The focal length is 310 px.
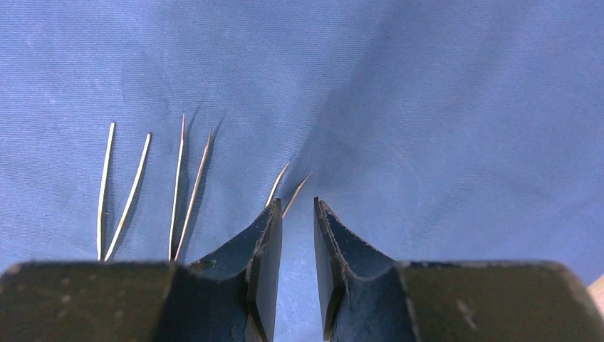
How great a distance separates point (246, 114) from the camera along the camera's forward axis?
13.9 cm

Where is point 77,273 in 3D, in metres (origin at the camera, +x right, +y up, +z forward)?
(-0.024, -0.011, 0.033)

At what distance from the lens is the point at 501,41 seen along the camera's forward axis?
0.457 feet

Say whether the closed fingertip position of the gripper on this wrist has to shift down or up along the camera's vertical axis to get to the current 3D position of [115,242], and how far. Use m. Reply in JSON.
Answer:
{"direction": "down", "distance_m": 0.020}

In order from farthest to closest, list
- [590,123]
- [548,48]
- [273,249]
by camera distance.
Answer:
[590,123]
[548,48]
[273,249]

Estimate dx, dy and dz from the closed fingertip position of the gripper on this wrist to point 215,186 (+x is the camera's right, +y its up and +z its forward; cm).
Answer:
(-4.1, 1.0, 0.4)

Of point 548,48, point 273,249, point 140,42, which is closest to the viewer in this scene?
point 273,249

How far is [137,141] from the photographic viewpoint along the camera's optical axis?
137 millimetres

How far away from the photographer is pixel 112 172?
14.2 centimetres

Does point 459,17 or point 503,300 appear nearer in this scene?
point 503,300

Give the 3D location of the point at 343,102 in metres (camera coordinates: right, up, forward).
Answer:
(0.020, 0.032, 0.142)

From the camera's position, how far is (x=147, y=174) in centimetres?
14.5

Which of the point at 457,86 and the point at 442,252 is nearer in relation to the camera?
the point at 457,86

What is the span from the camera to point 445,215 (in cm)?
18.4

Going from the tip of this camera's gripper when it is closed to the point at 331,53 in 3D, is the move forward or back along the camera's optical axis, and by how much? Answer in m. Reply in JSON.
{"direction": "back", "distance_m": 0.018}

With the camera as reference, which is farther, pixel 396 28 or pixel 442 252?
pixel 442 252

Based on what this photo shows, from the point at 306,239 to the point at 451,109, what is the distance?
0.103m

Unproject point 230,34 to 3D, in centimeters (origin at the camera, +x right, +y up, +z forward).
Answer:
(-2.8, 5.5, 12.2)

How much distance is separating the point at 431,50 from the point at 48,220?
0.649 ft

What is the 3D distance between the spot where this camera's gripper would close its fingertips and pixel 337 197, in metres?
0.028

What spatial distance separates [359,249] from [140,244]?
12.8 cm

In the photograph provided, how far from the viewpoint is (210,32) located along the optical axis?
0.121 meters

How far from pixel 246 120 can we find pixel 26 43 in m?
0.085

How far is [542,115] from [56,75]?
0.227 metres

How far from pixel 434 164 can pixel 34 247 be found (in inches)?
8.33

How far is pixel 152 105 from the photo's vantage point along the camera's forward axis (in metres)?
0.131

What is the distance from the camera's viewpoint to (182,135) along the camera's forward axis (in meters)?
0.136
